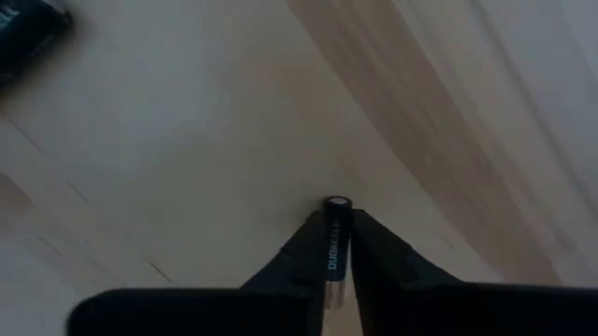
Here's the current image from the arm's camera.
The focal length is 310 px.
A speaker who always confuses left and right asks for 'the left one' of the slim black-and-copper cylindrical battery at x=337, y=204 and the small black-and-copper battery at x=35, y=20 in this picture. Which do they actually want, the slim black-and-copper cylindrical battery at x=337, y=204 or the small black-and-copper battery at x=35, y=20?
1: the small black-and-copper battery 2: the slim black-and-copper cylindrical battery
2
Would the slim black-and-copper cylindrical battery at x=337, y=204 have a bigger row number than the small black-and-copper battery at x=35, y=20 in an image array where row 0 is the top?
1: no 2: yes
2
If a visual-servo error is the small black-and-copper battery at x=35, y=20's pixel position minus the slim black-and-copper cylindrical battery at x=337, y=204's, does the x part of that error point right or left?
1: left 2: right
1
